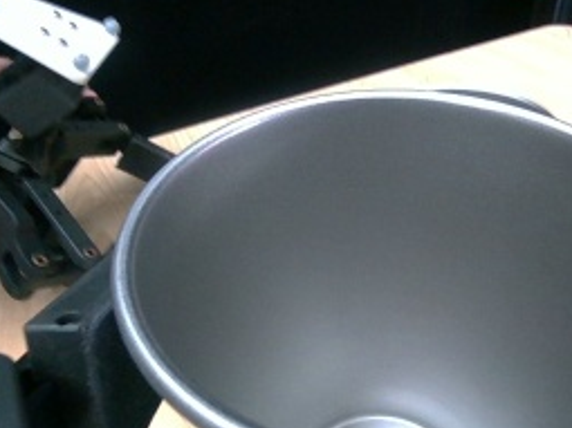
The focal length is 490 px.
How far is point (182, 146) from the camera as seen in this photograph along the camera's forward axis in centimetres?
37.3

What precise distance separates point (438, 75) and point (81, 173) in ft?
0.980

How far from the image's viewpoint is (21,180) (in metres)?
0.228

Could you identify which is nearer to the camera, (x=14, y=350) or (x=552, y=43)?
(x=14, y=350)

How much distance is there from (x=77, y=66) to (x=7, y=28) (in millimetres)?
25

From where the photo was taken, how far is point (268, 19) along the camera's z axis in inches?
37.50

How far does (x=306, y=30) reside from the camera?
1.009 meters

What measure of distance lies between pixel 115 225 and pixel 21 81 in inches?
4.61

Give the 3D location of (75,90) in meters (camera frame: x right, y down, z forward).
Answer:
(-0.088, -0.052, 0.216)

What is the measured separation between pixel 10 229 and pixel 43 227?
0.020 metres

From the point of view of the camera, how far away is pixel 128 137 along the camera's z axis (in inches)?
11.88

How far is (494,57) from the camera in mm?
435

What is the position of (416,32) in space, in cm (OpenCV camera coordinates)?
(31.6, -43.8, 116.0)

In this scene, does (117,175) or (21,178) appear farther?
(117,175)

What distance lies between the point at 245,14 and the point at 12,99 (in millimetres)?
782

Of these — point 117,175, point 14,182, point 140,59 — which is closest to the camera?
point 14,182

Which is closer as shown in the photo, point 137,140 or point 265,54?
point 137,140

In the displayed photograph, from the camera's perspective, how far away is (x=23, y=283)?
0.682 ft

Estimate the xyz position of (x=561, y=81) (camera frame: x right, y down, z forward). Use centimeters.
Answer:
(23.0, -11.1, 38.7)

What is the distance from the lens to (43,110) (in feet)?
0.717

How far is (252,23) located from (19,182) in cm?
79.4

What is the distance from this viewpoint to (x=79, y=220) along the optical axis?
31.9 cm

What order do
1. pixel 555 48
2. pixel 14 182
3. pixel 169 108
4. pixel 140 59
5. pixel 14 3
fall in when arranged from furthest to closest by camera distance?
pixel 169 108, pixel 140 59, pixel 555 48, pixel 14 182, pixel 14 3
